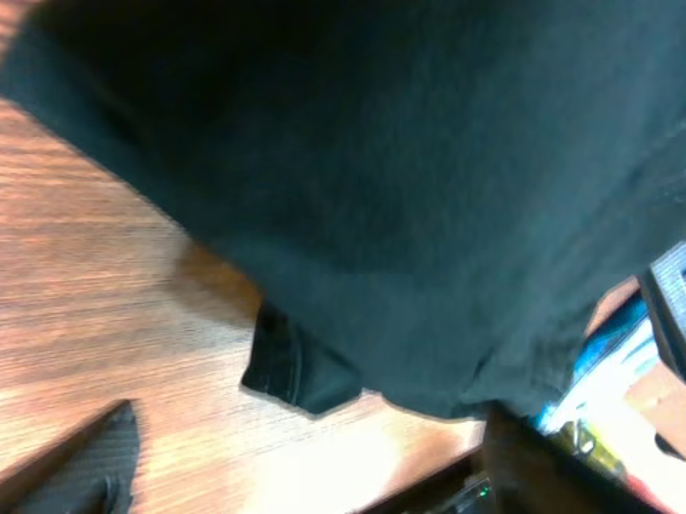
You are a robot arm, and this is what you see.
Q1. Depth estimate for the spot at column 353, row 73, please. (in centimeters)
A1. ~8.5cm

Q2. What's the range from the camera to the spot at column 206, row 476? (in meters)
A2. ~0.193m

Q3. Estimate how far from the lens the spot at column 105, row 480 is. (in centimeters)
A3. ~7.8cm

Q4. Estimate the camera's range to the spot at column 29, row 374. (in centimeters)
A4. ~10.6cm

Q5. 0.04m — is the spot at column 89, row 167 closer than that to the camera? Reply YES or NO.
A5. NO

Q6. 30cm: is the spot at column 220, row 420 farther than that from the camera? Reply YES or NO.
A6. NO

